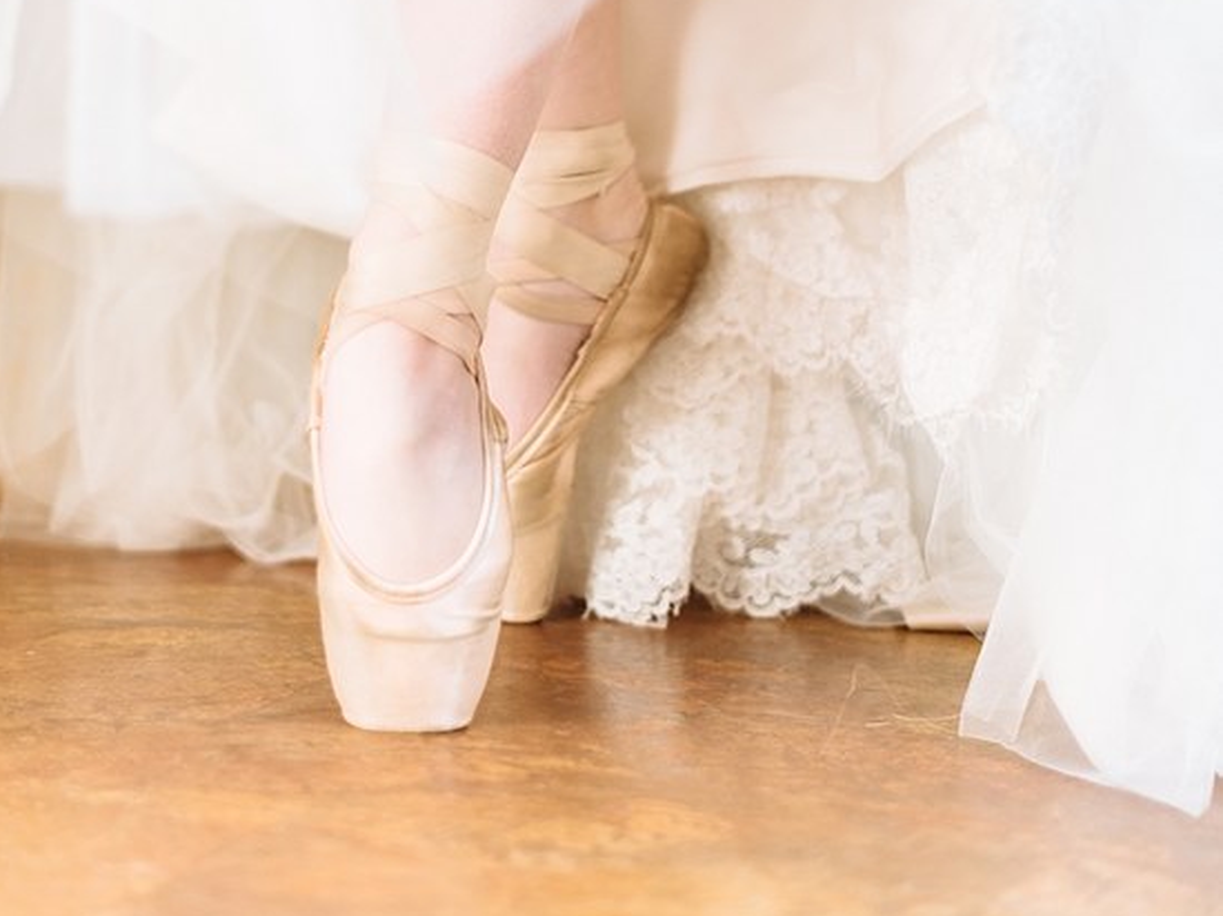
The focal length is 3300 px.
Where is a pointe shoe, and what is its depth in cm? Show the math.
Pixel: (461, 601)
Endpoints: (403, 730), (439, 143)
Size in the image = √((439 − 403)² + (730 − 143)²) = 588 px
Actual size ≈ 22.0 cm
Distance = focal length × actual size ÷ size in the image = 3300 × 22.0 ÷ 588 = 123.5 cm
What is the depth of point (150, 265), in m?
1.608
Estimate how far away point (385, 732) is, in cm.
123.6
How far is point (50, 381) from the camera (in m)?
1.633
